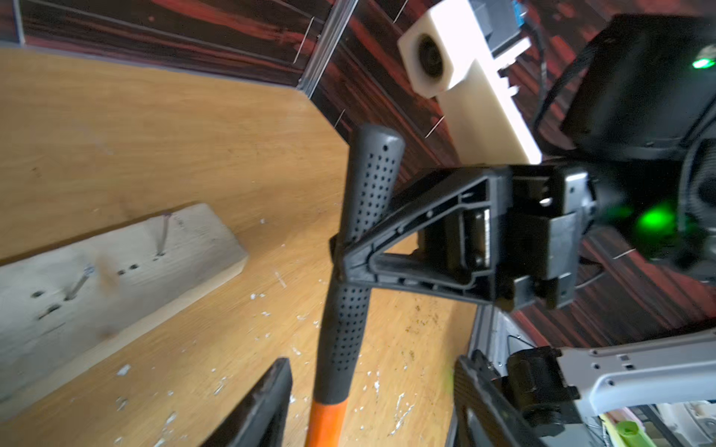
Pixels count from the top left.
Compared with the fingertips, the nail at pixel (88, 272) sits off to the side by twenty-two centimetres left.
The forward distance from the fingertips along the tool axis to the nail at pixel (88, 272) is ten centimetres.
